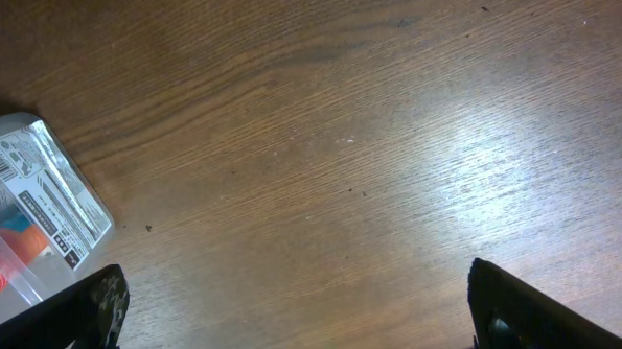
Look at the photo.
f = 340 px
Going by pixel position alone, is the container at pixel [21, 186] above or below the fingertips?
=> The container at pixel [21, 186] appears above the fingertips in the 2D image.
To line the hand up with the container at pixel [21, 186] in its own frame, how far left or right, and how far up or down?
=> The alignment correction needed for the container at pixel [21, 186] in the gripper's own frame is 0.155 meters to the left and 0.025 meters down.
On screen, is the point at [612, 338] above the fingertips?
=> No.
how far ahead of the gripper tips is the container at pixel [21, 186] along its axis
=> Projected onto the approach axis, the distance from the fingertips to the container at pixel [21, 186] comes to 0.100 meters.
